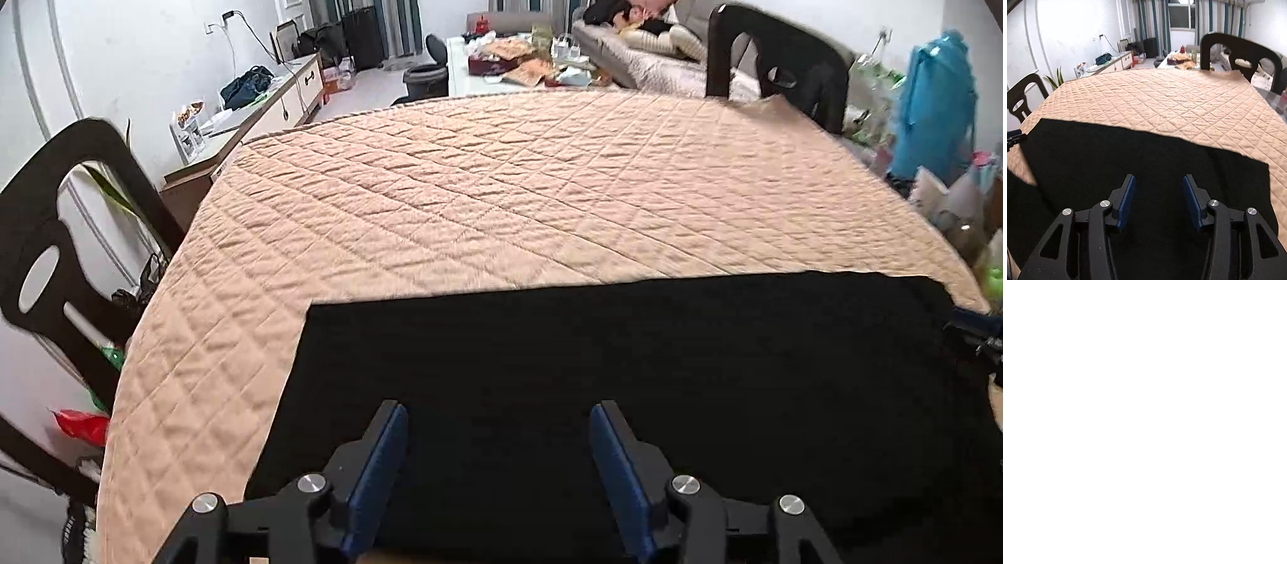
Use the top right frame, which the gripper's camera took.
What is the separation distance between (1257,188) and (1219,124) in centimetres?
13.9

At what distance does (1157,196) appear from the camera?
0.517ft

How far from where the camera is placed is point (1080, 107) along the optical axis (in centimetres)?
34.6

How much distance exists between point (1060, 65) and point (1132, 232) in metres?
2.088

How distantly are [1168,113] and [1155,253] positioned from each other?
0.243m

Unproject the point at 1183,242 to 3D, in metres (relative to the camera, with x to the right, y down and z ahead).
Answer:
(0.039, 0.117, 0.113)

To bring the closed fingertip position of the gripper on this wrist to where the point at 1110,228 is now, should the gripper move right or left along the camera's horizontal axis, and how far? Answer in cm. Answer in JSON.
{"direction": "left", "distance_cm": 3.5}

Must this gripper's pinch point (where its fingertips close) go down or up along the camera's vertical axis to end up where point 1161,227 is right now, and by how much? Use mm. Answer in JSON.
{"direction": "down", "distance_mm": 61}

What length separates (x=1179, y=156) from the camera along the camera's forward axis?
0.636ft

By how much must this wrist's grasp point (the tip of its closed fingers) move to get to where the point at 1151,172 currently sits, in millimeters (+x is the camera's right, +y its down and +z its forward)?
(-6, 5, 55)

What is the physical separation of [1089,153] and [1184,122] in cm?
18.4

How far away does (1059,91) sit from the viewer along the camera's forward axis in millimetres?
508

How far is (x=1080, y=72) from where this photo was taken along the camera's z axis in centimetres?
157.3

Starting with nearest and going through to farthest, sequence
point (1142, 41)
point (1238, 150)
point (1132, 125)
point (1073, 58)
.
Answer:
point (1238, 150)
point (1132, 125)
point (1073, 58)
point (1142, 41)

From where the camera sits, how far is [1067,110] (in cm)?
34.9

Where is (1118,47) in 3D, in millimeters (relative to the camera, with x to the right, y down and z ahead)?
(-743, -2265, 2616)

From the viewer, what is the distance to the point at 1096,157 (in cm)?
21.3

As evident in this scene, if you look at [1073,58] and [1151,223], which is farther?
[1073,58]

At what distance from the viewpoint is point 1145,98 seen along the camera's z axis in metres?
0.317

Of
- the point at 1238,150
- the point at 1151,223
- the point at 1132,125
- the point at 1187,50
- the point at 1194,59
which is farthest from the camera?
the point at 1187,50

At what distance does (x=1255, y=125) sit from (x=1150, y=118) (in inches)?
8.96

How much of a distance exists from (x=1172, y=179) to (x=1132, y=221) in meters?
0.077

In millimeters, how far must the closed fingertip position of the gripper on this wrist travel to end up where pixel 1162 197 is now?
43

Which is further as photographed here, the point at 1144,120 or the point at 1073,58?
the point at 1073,58

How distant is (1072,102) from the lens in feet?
1.257

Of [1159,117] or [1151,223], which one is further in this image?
[1159,117]

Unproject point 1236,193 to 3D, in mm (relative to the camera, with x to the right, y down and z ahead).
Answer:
(120, 72, 137)
